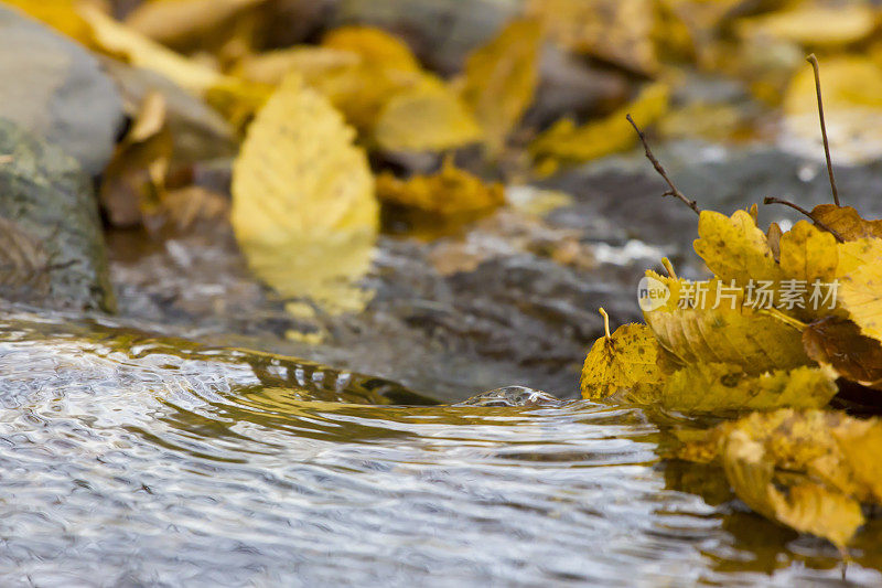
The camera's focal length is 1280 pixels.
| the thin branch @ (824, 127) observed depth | 32 centimeters. |
